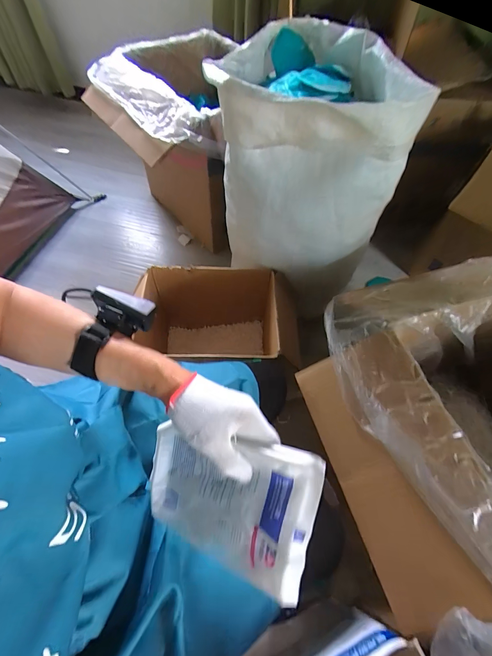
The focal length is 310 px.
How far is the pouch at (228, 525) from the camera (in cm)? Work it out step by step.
Edge pixels: (151, 493), (313, 530)
Physical size ≈ 17.6 cm
Size in the image = √((313 − 151)² + (530 − 493)²) = 166 px
Distance from the camera = focal length × physical size / size in the image = 310 × 17.6 / 166 = 32.9 cm
